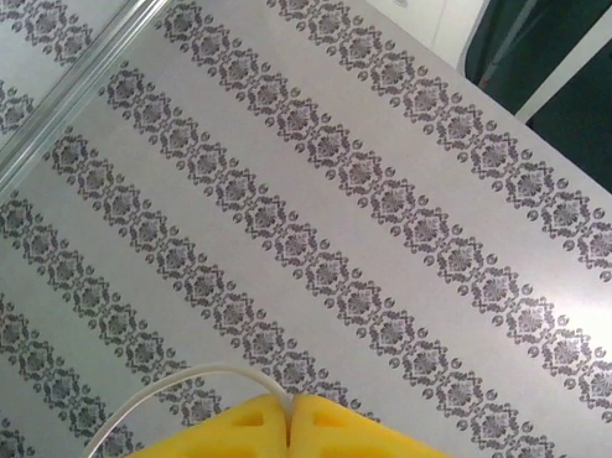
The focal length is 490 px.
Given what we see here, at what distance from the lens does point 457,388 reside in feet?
2.135

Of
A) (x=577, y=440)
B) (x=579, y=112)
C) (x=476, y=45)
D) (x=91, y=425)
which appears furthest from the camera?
(x=579, y=112)

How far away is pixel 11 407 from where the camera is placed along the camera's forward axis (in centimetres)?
71.9

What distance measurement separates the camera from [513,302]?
2.134ft

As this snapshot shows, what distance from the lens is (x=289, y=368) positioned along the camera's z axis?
2.225 feet

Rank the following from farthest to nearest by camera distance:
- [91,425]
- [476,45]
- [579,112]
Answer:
[579,112] > [476,45] > [91,425]

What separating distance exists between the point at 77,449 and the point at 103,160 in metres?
0.439

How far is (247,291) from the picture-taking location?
2.276 feet

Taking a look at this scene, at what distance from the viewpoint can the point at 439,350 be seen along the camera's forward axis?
657 millimetres

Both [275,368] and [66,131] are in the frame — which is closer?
[275,368]

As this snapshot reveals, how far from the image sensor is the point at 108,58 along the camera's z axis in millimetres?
726

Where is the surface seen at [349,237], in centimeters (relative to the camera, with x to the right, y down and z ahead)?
(6.0, 1.1, 68.2)

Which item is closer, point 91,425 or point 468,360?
point 468,360

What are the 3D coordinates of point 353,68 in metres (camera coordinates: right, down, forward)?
(0.067, -0.227, 0.699)

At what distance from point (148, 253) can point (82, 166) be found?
0.174 metres

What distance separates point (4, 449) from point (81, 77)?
22.96 inches

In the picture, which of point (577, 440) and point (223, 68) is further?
point (223, 68)

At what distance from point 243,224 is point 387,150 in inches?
8.96

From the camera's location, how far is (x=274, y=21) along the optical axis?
719mm

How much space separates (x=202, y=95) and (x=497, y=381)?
57.6 cm

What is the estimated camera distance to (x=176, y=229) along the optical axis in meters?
0.713

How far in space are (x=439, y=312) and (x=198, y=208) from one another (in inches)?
14.52

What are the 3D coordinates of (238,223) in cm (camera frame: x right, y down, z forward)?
(-9.8, -0.8, 70.3)
